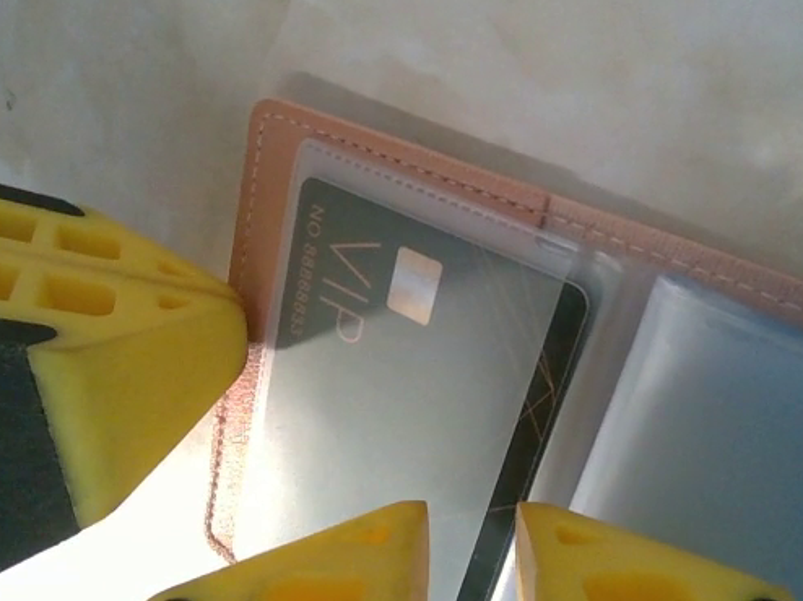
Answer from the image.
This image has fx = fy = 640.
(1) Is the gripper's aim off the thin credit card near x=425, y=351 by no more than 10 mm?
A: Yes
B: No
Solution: B
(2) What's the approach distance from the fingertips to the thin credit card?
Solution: 19 mm
